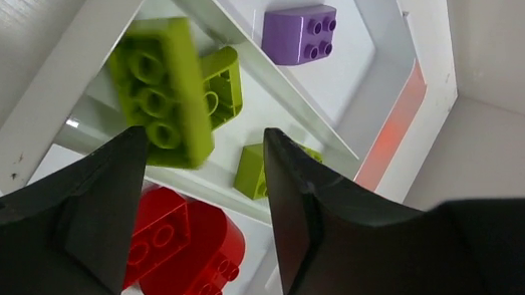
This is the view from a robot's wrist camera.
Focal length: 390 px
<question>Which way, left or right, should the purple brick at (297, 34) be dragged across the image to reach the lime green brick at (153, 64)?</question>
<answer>left</answer>
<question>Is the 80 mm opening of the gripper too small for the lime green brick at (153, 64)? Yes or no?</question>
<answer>no</answer>
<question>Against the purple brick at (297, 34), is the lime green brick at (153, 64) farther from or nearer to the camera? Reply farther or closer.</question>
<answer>closer</answer>
